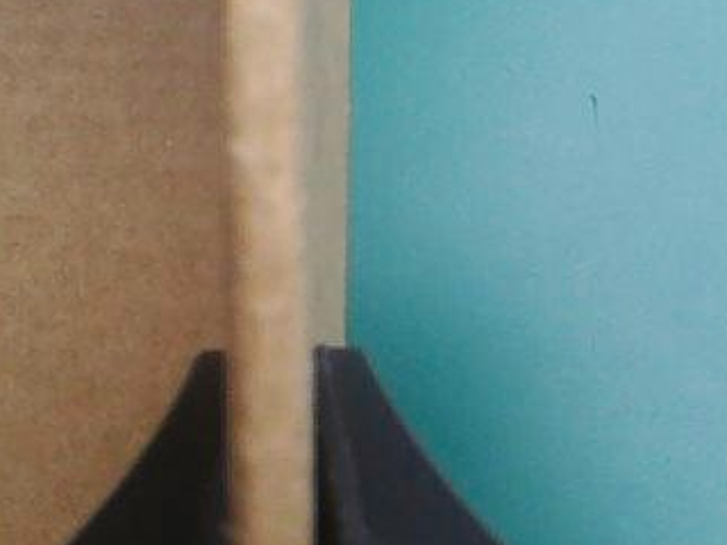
**The point at (x=548, y=26) or the point at (x=132, y=330), which one's closer?
[A] the point at (x=132, y=330)
[B] the point at (x=548, y=26)**
A

**How far into the scene is the point at (x=255, y=153), counting from the camera?
[A] 3.0 inches
[B] 6.4 inches**
A

**Please identify which of the point at (x=21, y=291) and the point at (x=619, y=298) is nearest the camera.
[A] the point at (x=21, y=291)
[B] the point at (x=619, y=298)**
A

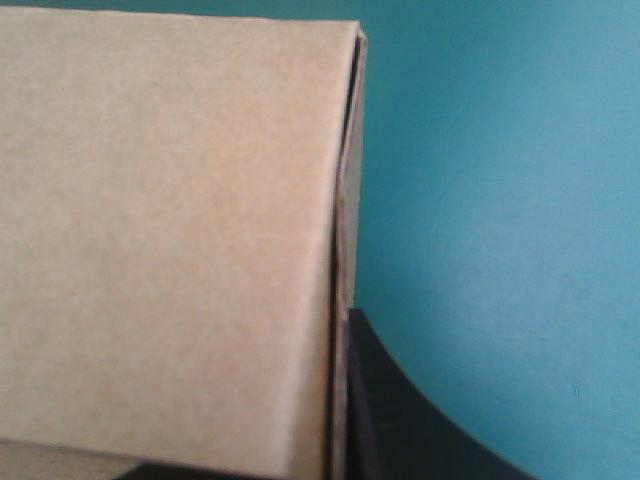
**The point at (x=492, y=459) or the point at (x=528, y=292), which one's closer?
[A] the point at (x=528, y=292)
[B] the point at (x=492, y=459)**
B

**How far into the scene is the point at (x=409, y=93), counting from the camera?
[A] 7.1 inches
[B] 4.6 inches
[C] 11.1 inches**
C

**Please identify which of the point at (x=448, y=118) and the point at (x=504, y=338) is nearest the camera.
[A] the point at (x=448, y=118)
[B] the point at (x=504, y=338)**
B

